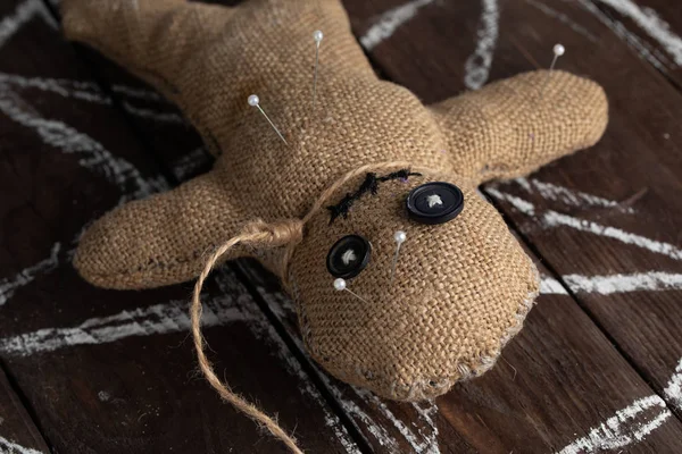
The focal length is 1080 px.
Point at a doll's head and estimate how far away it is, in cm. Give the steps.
Pixel: (423, 289)
Opposite edges: (289, 276), (537, 289)
Size in pixels = sqrt((537 - 289)^2 + (289 - 276)^2) = 248 px
True size ≈ 7.8 cm
Distance = focal length * true size / size in pixels = 1080 * 7.8 / 248 = 34.0 cm
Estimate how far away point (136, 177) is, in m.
0.428
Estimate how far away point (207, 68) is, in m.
0.395
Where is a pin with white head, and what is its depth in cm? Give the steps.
Pixel: (317, 42)
Opposite edges: (313, 106), (318, 30)
Size in pixels = sqrt((318 - 313)^2 + (106 - 30)^2) = 76 px
True size ≈ 2.6 cm
Distance = focal length * true size / size in pixels = 1080 * 2.6 / 76 = 36.9 cm
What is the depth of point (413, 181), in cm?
35.2
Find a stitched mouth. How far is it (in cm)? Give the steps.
Pixel: (365, 190)
Opposite edges: (331, 212), (408, 169)
Size in pixels = sqrt((408 - 331)^2 + (212 - 169)^2) = 88 px
True size ≈ 2.9 cm
Distance = focal length * true size / size in pixels = 1080 * 2.9 / 88 = 35.6 cm
